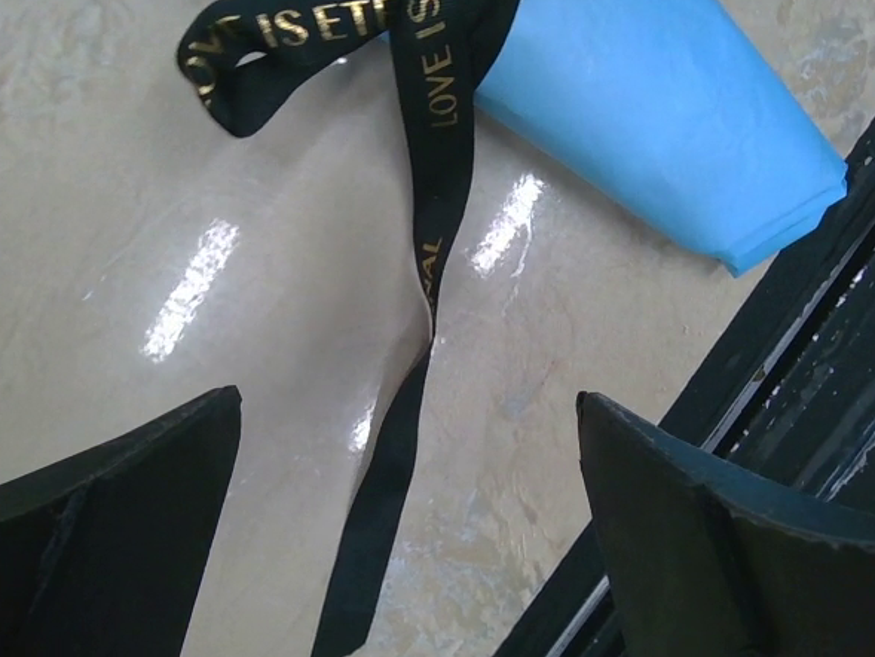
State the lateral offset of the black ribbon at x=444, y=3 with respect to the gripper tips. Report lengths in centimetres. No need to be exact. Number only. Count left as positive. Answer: -1
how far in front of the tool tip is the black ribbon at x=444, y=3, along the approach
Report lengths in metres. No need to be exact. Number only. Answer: 0.10
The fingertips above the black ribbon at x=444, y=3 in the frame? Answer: no
